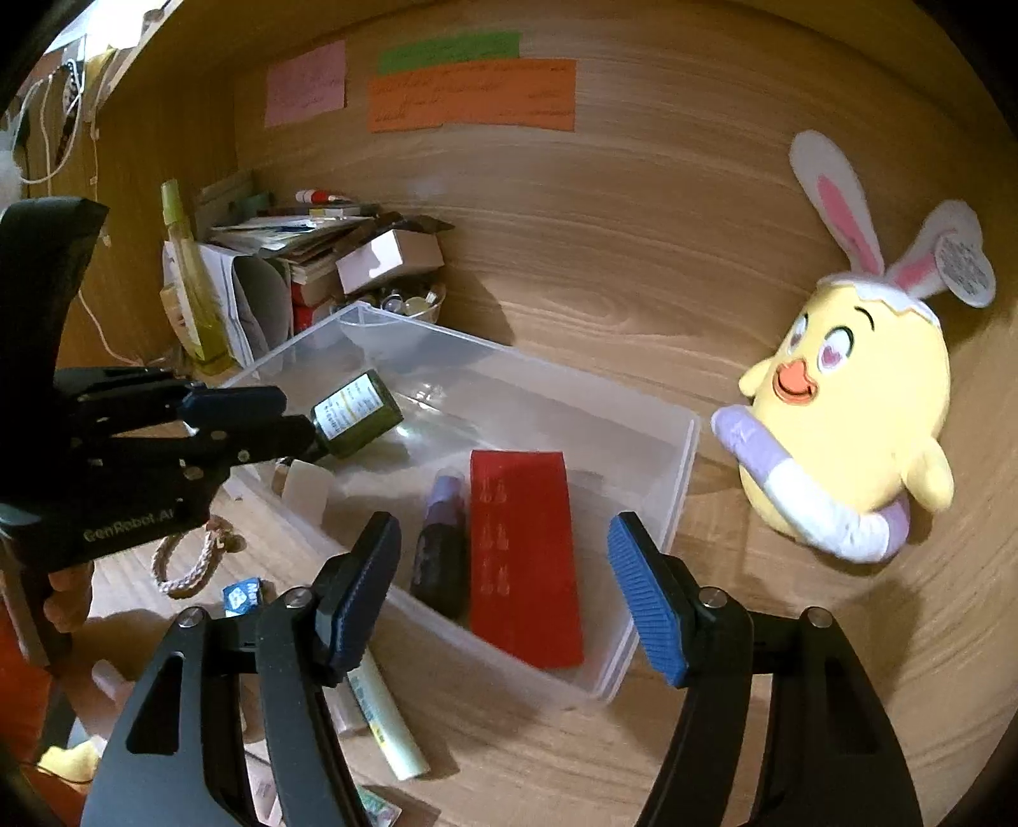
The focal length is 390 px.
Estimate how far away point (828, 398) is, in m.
0.15
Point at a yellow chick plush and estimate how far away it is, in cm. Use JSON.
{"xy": [839, 429], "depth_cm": 14.8}
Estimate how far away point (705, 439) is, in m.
0.29
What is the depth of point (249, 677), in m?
0.14
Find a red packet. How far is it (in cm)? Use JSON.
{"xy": [525, 601], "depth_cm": 17.7}
